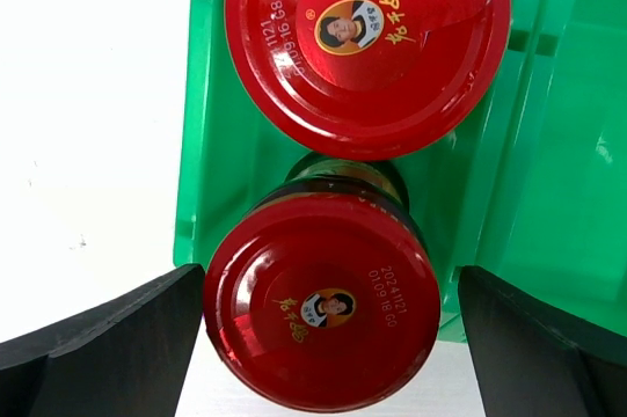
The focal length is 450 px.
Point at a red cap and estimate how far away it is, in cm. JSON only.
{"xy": [367, 44], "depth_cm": 10.3}
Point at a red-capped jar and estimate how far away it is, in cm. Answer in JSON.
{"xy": [323, 302], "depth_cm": 12.1}
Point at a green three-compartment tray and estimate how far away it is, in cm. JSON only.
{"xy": [578, 187], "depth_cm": 24.4}
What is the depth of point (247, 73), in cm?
10.7
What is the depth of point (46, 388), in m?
0.072
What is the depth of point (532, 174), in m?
0.244
